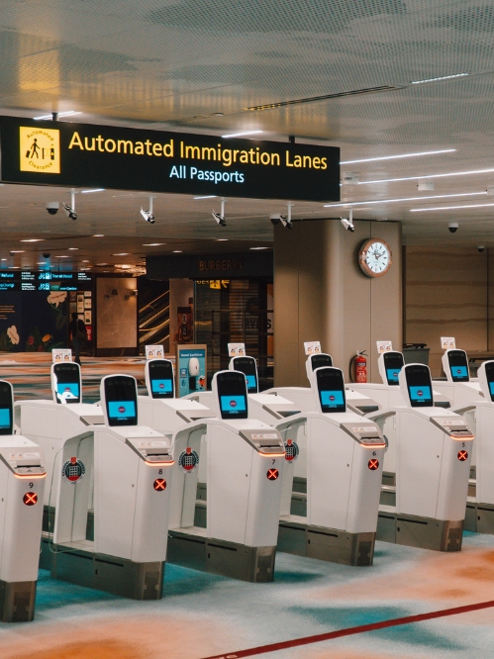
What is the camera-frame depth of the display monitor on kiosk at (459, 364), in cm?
1297.7
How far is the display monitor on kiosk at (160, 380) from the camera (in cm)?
968.0
